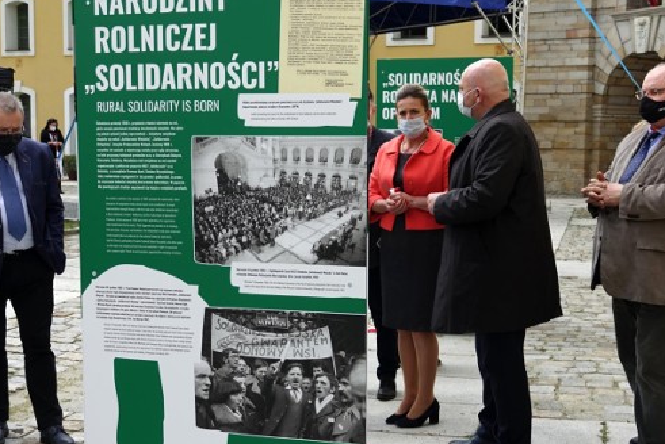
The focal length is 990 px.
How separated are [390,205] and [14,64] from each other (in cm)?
3281

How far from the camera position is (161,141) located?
11.3ft

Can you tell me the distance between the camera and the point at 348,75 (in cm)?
317

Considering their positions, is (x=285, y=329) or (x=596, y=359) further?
(x=596, y=359)

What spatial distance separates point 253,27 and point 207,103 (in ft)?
1.00

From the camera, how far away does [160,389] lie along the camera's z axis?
3.58 metres

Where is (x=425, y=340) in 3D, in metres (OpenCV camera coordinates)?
(0.51, 0.65, 5.39)

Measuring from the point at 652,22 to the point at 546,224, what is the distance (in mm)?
21567

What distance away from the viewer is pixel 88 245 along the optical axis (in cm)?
361

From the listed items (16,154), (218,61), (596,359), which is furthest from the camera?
(596,359)

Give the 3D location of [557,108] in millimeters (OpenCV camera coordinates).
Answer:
(5936, -2985, 26224)

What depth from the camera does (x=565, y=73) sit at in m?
26.2

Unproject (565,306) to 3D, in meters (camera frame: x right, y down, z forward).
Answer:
(2.32, 0.84, 9.86)

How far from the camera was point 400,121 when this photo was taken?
5.45 m

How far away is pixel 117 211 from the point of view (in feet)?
11.6

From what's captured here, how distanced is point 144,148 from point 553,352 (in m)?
4.96

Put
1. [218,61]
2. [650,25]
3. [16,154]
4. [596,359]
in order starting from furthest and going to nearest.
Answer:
[650,25] → [596,359] → [16,154] → [218,61]

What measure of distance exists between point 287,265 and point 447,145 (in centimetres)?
234

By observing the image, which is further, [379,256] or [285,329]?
[379,256]

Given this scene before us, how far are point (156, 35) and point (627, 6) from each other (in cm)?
2403

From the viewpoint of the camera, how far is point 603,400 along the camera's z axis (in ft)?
20.2

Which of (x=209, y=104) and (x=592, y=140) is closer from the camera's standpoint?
(x=209, y=104)

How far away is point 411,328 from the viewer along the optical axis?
532 centimetres
